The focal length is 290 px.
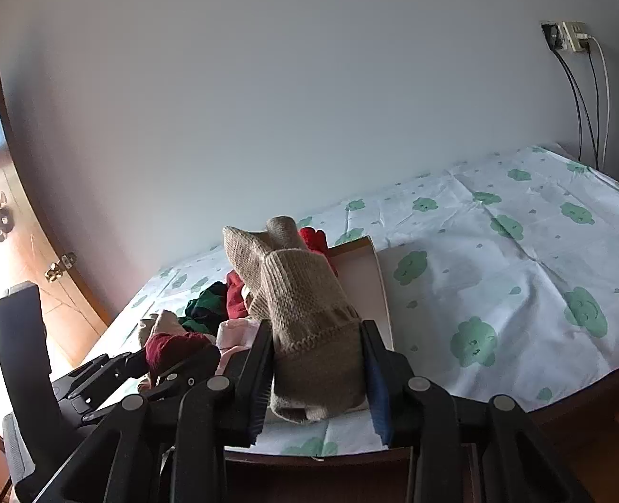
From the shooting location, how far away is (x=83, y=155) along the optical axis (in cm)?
71.2

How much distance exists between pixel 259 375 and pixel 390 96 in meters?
0.606

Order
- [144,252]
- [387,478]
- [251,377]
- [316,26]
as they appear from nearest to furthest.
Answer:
[251,377] → [387,478] → [316,26] → [144,252]

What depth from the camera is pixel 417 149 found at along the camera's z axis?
579 mm

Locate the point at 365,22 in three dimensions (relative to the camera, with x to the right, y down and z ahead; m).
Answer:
(0.111, -0.471, 0.459)

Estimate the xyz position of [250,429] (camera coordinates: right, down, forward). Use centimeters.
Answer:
(-1.6, 4.6, 6.5)

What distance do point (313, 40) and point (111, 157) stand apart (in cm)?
65.9

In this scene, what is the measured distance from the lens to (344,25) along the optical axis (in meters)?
0.470

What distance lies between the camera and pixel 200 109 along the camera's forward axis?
0.612m

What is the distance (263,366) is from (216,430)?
30 millimetres

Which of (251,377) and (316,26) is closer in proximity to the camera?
(251,377)

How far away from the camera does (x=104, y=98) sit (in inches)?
24.22

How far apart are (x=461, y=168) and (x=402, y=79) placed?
0.225 meters

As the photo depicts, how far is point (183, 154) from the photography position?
679mm

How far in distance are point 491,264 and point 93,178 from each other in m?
1.057

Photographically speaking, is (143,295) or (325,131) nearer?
(325,131)

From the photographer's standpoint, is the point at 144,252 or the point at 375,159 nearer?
the point at 375,159

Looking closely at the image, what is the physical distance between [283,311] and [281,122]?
23.13 inches

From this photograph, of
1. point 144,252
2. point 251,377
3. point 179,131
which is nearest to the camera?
point 251,377

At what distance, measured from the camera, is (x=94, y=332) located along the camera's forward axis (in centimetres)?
95.8

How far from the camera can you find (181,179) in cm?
71.5

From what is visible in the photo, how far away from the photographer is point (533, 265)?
24.6cm

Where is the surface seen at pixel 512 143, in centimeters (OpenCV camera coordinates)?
(45.9, -24.8, 51.5)
